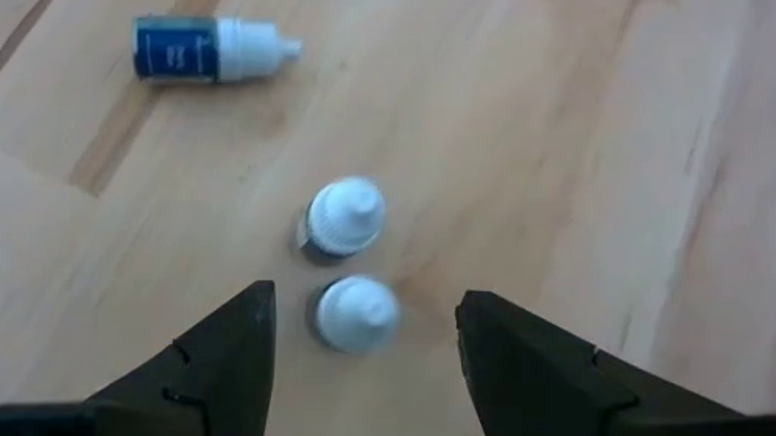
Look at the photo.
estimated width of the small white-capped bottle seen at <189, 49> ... 0.7 inches
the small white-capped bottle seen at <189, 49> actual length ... 1.9 inches
